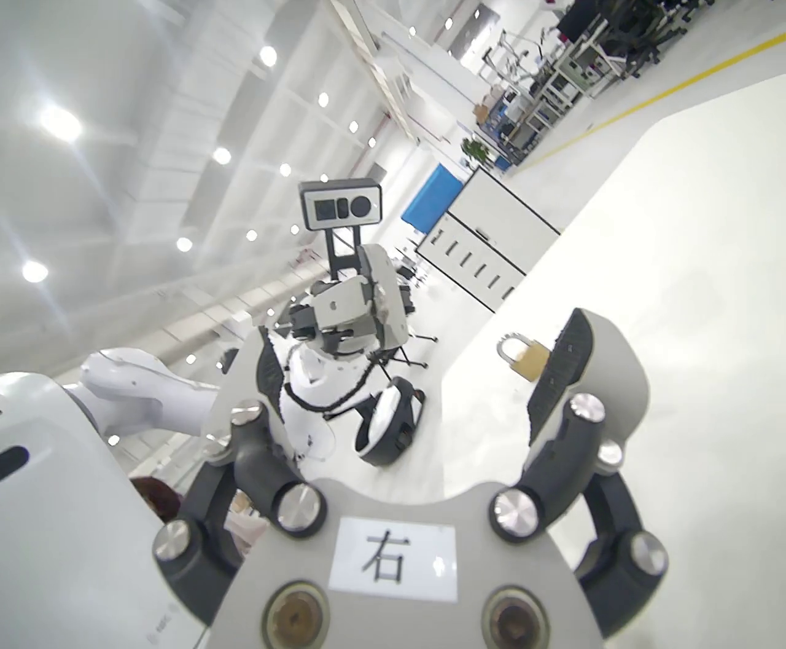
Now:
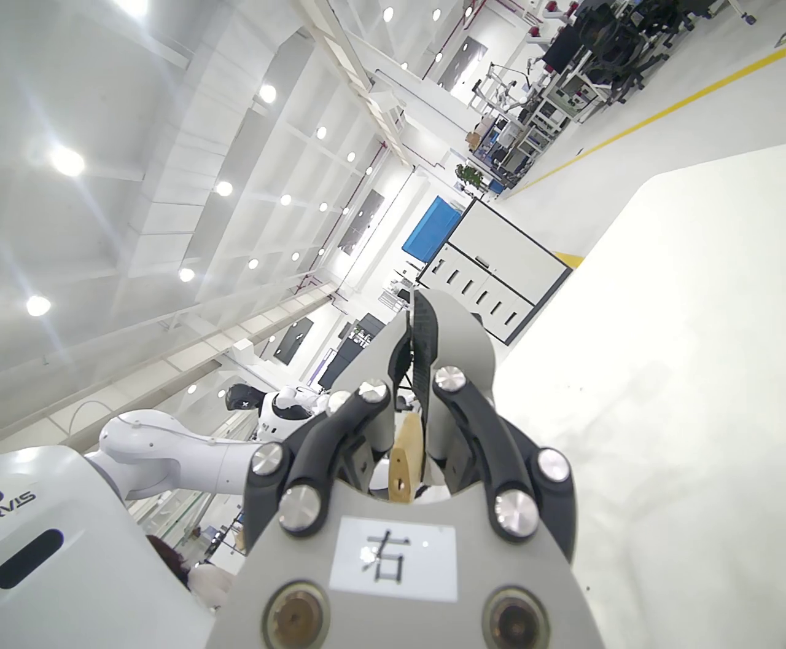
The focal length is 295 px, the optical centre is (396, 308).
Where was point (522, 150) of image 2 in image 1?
[530, 125]
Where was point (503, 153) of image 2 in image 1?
[511, 128]
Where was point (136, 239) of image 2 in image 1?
[132, 205]
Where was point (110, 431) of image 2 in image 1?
[91, 365]
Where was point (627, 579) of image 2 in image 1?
hidden
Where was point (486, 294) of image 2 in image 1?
[485, 267]
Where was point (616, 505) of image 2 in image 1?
hidden
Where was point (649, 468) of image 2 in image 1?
hidden
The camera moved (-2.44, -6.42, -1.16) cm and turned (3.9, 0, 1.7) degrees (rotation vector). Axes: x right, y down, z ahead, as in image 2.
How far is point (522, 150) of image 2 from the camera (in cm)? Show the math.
Same point in image 1: (530, 125)
Lens distortion: small
Without the rotation = (530, 125) rotated by (-3.9, 0, -1.7) degrees = (520, 148)
Disparity in x = 520 - 522 = -2 px, too small to triangulate
Depth by eye ~ 619.3 cm
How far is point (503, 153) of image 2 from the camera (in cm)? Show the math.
Same point in image 1: (511, 128)
Lens distortion: small
Without the rotation = (511, 128) rotated by (-3.9, 0, -1.7) degrees = (502, 151)
Disparity in y = 151 - 153 = -2 px, too small to triangulate
Depth by eye ~ 619.4 cm
